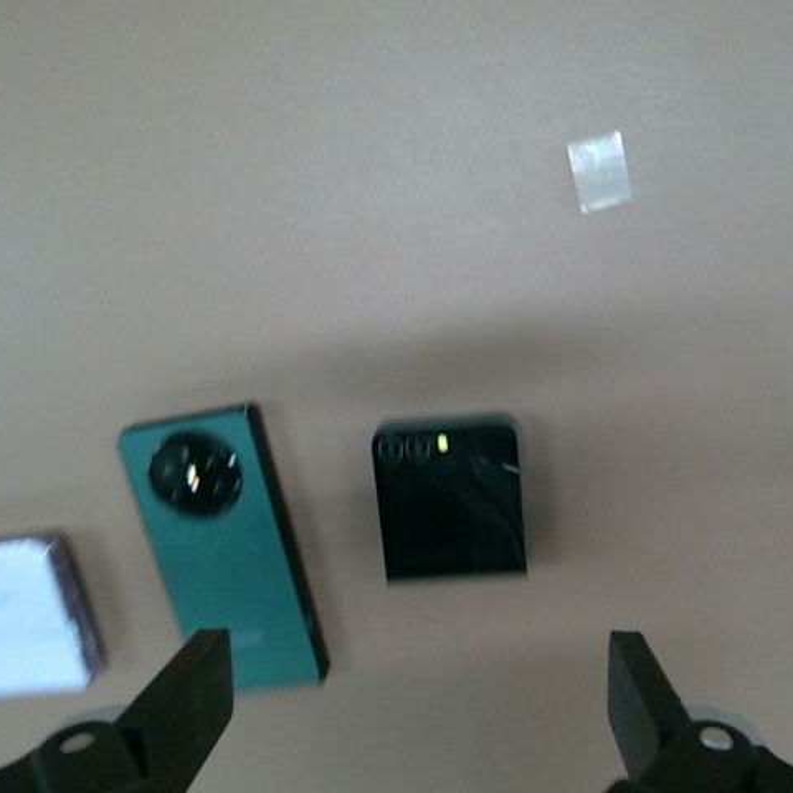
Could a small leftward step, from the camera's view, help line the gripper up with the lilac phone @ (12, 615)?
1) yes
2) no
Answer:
1
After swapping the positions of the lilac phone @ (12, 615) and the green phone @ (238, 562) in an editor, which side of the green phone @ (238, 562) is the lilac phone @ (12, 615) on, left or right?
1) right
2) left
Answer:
1
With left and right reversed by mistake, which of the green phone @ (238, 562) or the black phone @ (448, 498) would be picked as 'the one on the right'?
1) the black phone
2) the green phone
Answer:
2
